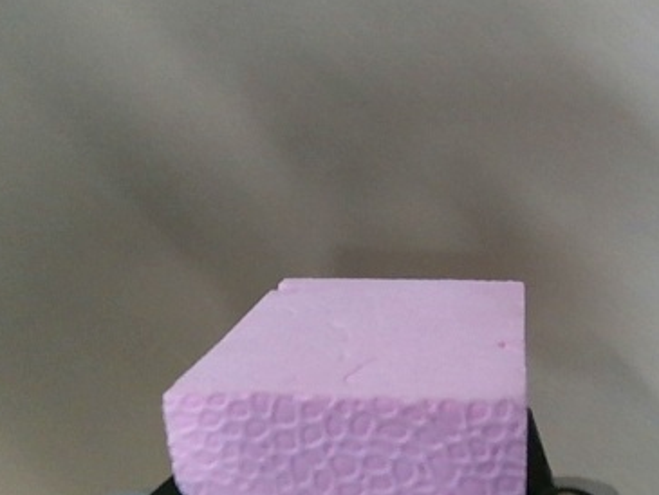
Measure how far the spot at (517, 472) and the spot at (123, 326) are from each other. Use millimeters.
The direct distance between the spot at (517, 472) and the spot at (123, 326) works out to 194 mm.

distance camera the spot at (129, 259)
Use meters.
Relative to the camera, the spot at (129, 259) sits at a depth of 0.269 m.

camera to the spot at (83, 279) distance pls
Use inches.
Measured from the camera, the spot at (83, 279) is 11.0 in away.

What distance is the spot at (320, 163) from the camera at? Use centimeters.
The depth of the spot at (320, 163) is 23.3 cm.

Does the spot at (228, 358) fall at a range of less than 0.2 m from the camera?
Yes

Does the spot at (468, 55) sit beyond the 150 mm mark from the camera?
Yes

